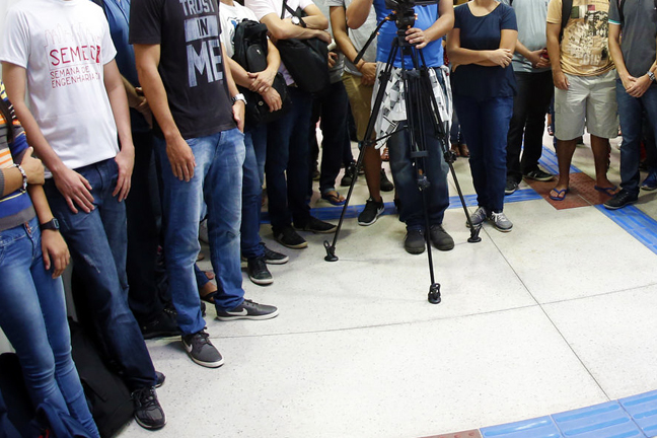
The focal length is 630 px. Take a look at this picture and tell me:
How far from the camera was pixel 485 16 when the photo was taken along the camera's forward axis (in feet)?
10.9

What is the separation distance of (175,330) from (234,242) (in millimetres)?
428

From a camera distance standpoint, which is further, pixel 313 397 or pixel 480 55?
pixel 480 55

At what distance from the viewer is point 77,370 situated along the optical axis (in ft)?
7.64

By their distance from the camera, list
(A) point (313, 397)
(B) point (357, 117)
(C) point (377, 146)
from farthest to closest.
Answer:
(B) point (357, 117) → (C) point (377, 146) → (A) point (313, 397)

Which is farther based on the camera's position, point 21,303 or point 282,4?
point 282,4

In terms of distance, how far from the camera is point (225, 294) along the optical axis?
2949mm

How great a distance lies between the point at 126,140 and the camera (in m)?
2.41

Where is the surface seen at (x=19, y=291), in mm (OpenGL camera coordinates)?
(-764, -160, -1946)

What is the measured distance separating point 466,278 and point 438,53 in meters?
1.16

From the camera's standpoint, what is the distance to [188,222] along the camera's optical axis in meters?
2.65

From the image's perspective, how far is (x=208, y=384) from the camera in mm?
2577

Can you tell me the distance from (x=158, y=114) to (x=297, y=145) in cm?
137

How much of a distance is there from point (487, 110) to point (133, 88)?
1.85 m

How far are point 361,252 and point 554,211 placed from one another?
128cm

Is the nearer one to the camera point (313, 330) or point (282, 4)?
point (313, 330)

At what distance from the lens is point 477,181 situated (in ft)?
12.2

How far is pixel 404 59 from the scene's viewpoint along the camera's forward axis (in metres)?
3.12

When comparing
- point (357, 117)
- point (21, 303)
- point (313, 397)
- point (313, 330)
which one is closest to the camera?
point (21, 303)

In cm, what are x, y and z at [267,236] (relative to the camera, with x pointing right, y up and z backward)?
(-31, -7, -390)

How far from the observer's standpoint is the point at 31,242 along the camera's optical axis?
1.97 metres

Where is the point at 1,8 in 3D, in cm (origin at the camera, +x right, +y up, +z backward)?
(-122, 84, -269)

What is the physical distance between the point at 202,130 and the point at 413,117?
1.06 m
